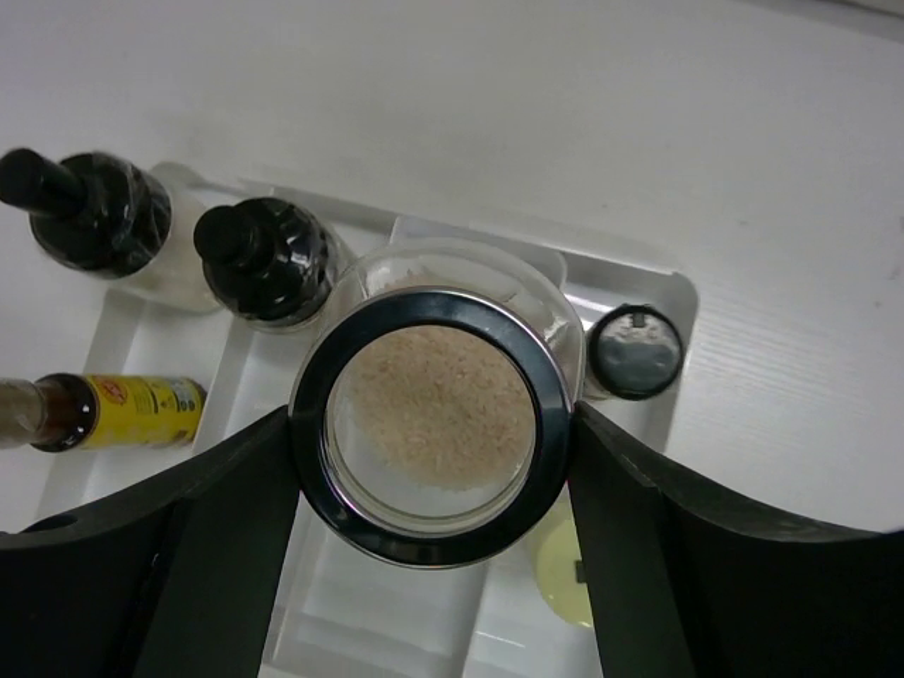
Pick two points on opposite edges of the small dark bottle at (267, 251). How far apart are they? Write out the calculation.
Real size ~ 5.4 cm
Edge pixels: (233, 311), (294, 204)
Size in pixels = sqrt((294 - 233)**2 + (311 - 204)**2) = 123 px
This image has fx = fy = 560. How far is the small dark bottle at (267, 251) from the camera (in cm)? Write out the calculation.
Distance = focal length * real size / size in pixels = 560 * 5.4 / 123 = 24.6 cm
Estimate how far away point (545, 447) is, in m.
0.132
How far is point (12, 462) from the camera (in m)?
0.358
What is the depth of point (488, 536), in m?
0.134
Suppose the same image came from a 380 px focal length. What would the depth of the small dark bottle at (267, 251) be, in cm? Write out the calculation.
Distance = focal length * real size / size in pixels = 380 * 5.4 / 123 = 16.7 cm
